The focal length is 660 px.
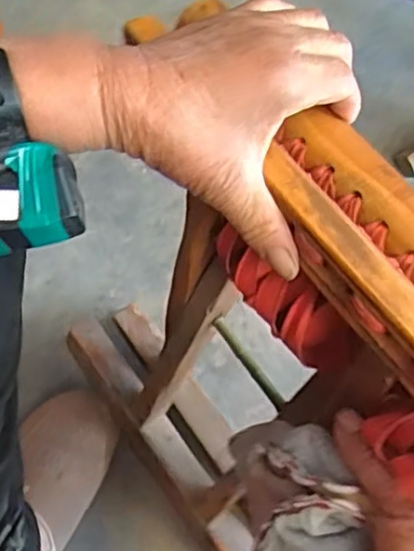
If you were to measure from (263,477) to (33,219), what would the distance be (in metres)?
0.185

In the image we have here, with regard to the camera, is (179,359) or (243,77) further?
(179,359)

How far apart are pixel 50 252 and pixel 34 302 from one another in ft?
0.200

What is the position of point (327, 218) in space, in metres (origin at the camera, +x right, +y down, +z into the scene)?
(0.055, -0.026, 0.300)

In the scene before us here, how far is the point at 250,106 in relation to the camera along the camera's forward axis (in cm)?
29.0

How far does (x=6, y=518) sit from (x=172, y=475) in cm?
14.7

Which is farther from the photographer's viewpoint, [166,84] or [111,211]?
[111,211]

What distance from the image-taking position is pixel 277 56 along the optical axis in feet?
0.944

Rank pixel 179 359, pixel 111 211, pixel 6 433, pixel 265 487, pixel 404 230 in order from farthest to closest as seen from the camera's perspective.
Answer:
pixel 111 211, pixel 179 359, pixel 6 433, pixel 265 487, pixel 404 230

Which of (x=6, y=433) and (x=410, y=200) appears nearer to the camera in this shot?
(x=410, y=200)

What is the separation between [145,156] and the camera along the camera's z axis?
11.64 inches

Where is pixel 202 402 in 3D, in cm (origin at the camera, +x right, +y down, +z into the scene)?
(-0.4, 11.4, 62.3)

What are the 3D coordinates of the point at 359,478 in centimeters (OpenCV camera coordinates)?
(6.9, 9.0, 31.2)

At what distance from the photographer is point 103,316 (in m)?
0.708

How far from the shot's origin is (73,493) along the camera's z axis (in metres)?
0.578

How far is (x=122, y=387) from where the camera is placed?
608 mm

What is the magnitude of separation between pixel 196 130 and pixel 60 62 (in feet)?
0.217

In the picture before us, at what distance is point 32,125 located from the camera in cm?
27.5

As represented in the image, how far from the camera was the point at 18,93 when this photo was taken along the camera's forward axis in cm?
26.7

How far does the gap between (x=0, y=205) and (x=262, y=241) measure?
0.119m

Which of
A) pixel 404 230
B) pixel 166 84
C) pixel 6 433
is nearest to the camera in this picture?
pixel 166 84

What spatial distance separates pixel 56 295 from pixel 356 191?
459 mm

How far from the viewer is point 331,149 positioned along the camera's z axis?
331 mm
